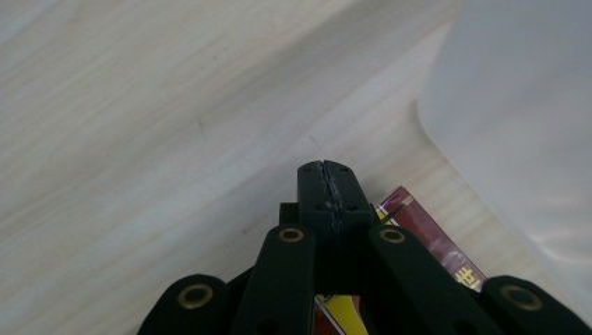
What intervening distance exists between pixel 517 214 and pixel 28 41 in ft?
0.829

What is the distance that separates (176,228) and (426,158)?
0.113m

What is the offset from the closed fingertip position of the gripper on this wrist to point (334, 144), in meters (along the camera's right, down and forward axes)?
(0.007, -0.018, 0.022)

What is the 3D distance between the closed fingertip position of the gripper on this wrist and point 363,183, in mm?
26

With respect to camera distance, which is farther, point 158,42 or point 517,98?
point 158,42

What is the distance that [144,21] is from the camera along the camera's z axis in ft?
0.522

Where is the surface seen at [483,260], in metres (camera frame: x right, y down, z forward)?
(0.075, 0.037, 0.121)

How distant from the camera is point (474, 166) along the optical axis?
0.129 meters

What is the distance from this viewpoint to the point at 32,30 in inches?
6.42

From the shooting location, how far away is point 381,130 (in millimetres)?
136

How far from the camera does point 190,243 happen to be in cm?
13.1

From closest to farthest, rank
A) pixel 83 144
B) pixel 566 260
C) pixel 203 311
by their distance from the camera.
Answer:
pixel 203 311 → pixel 566 260 → pixel 83 144

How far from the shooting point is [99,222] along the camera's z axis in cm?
13.6

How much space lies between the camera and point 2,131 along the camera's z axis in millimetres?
150

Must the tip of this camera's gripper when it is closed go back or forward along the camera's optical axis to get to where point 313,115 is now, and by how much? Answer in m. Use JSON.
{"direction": "forward", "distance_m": 0.026}

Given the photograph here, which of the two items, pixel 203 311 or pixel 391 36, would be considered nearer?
pixel 203 311

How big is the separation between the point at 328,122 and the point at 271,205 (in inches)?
1.80

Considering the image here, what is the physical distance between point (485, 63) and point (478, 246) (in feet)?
0.271

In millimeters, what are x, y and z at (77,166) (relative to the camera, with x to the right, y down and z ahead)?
(-104, 0, 143)

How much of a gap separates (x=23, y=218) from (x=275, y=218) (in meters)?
0.118

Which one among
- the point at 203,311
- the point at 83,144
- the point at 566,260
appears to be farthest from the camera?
the point at 83,144

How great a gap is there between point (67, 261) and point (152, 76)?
0.094m

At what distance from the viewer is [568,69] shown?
135 millimetres

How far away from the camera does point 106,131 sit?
146 mm

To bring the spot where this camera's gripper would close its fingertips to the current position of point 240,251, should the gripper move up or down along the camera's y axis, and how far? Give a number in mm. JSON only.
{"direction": "down", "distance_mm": 28}

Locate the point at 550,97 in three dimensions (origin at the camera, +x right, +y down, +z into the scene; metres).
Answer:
(0.113, -0.031, 0.133)

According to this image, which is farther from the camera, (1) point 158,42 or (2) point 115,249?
(1) point 158,42
